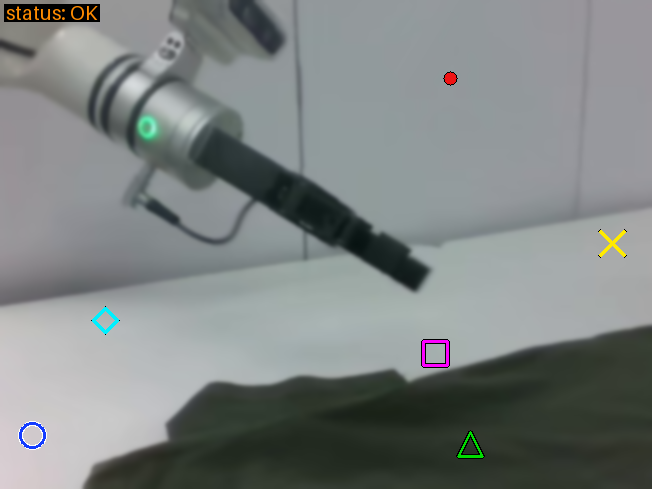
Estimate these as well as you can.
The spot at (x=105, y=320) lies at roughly 79.7 cm from the camera.
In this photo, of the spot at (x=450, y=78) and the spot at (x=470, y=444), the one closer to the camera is the spot at (x=470, y=444).
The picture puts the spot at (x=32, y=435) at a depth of 59.3 cm.
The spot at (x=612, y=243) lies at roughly 98.2 cm from the camera.
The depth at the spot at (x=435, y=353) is 69.7 cm.
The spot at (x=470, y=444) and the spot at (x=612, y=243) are 52.1 cm apart.
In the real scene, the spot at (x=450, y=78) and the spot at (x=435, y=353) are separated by 41.2 cm, point to point.
